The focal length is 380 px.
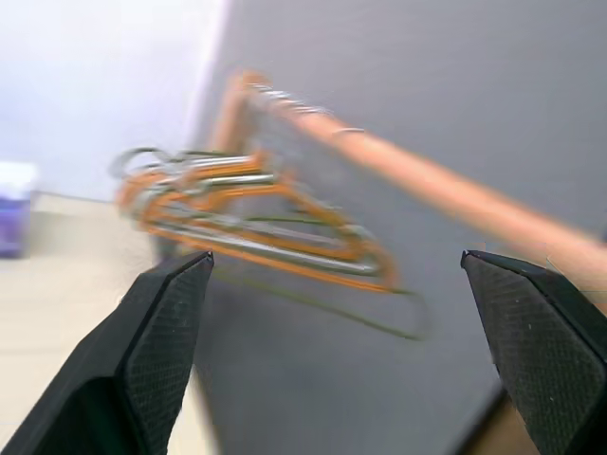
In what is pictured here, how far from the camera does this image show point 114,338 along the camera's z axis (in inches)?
2.47

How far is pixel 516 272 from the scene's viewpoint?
79 millimetres

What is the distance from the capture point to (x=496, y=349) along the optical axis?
0.287 ft

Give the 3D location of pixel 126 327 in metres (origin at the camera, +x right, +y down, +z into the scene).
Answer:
(-0.031, 0.017, 0.065)

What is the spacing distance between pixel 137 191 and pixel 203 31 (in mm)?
453

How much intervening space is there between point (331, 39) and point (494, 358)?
497 millimetres

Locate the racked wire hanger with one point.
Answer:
(379,318)

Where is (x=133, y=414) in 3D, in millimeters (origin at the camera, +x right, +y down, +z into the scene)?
(-28, 31, 61)

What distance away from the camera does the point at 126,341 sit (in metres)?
0.062

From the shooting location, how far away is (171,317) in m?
0.074

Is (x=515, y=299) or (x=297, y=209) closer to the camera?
(x=515, y=299)

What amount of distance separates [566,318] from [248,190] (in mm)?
350

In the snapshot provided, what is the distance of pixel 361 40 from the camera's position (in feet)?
1.528

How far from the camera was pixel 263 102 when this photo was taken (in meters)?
0.406

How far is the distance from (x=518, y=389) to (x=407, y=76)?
1.364 ft

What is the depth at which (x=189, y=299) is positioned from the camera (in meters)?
0.085

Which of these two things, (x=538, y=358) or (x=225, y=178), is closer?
(x=538, y=358)

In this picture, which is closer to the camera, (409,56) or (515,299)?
(515,299)
